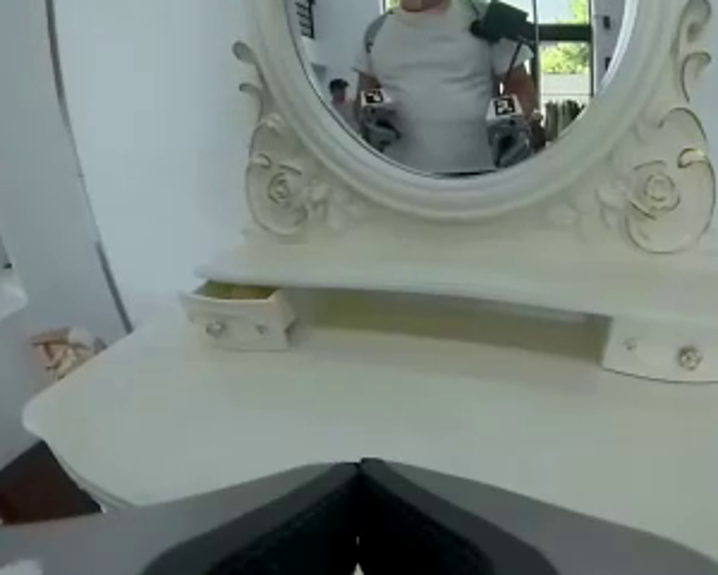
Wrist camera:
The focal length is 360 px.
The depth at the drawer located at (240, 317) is 45.1 centimeters.
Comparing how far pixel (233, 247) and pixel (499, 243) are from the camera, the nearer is pixel (499, 243).
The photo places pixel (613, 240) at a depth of 39.4 centimeters.
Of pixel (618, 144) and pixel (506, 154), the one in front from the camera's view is pixel (618, 144).
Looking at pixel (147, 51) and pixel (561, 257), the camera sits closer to pixel (561, 257).
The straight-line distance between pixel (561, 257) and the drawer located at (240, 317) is 41.8 centimeters.
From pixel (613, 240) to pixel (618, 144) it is 11.7 centimeters.
